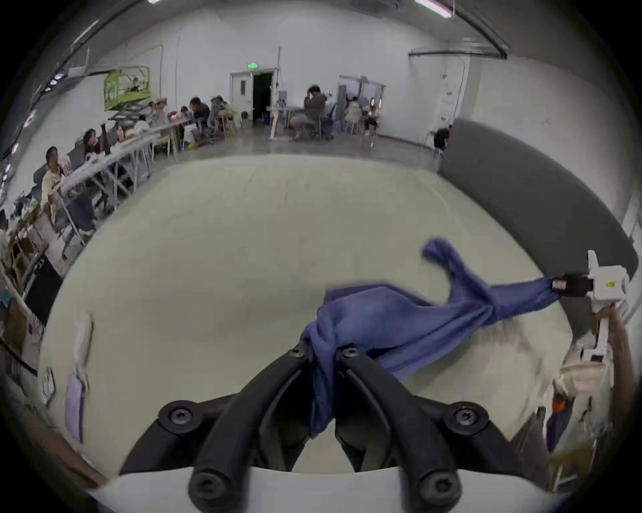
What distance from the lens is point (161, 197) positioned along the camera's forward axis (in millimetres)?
595

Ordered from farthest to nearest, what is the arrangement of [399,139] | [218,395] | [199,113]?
1. [399,139]
2. [199,113]
3. [218,395]

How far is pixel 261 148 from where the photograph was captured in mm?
3064

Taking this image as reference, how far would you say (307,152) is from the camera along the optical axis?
2.96 m

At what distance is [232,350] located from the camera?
0.26 m

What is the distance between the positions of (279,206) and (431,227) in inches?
20.51

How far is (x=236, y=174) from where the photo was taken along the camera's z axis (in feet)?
2.52

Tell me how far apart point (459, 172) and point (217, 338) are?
1507 mm

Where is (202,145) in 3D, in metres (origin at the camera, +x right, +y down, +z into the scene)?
(-2.721, -2.560, 3.304)

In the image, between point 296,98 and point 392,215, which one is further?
point 296,98

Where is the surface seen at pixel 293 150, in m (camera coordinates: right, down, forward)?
(-0.503, -1.906, 3.028)

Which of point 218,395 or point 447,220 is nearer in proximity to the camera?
point 218,395

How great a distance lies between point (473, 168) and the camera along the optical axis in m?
0.86

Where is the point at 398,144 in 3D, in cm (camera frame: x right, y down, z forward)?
(275.5, -403.2, 566.6)

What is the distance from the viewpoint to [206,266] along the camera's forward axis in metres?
0.38

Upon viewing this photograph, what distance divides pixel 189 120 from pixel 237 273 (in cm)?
462.7

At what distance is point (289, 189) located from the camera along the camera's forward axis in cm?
67.5

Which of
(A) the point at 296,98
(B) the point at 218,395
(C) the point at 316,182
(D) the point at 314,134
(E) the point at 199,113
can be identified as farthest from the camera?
(A) the point at 296,98

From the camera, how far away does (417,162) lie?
148.06 inches

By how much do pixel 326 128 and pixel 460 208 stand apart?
434.4 cm

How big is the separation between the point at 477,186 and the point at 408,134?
287.99 inches

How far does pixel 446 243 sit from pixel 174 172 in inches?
52.51

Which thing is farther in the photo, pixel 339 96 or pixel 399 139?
pixel 399 139
